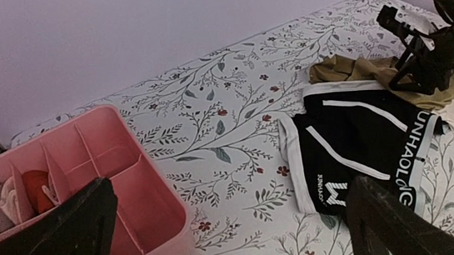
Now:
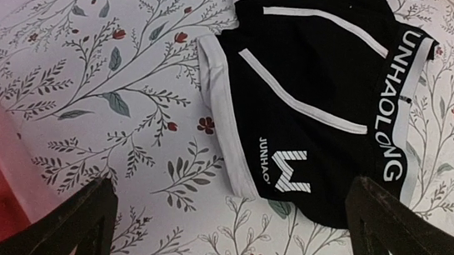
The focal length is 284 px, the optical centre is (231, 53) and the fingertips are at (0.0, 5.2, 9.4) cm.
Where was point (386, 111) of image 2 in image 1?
[404, 166]
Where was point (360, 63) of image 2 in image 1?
[387, 135]
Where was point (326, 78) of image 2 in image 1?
[363, 144]
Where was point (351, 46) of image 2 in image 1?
[382, 124]
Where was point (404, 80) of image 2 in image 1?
[419, 146]
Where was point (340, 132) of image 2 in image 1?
[371, 177]
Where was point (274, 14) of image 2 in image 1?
[330, 105]
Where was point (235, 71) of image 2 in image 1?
[303, 139]
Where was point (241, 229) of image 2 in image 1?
[301, 234]
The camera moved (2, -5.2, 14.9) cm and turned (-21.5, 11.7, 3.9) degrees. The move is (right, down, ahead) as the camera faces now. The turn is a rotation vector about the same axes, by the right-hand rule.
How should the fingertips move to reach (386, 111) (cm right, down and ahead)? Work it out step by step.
Same point in image 1: (404, 166)
Lens distortion: too large to triangulate
Estimated depth ≈ 24.7 cm
Right of the camera ≈ 15.3 cm
Down from the camera ≈ 5.7 cm
Offset = (right, down, depth) - fingertips = (15.3, 5.7, 24.7) - (0.0, 5.2, 9.4) = (15.3, 0.5, 15.3) cm
Between the fingers? no
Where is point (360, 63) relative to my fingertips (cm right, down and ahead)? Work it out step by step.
Same point in image 1: (387, 135)
Lens distortion: too large to triangulate
Estimated depth ≈ 27.3 cm
Right of the camera ≈ 13.3 cm
Down from the camera ≈ 1.1 cm
Offset = (right, down, depth) - fingertips = (13.3, 1.1, 27.3) - (0.0, 5.2, 9.4) = (13.3, -4.1, 17.9) cm
Between the fingers? no
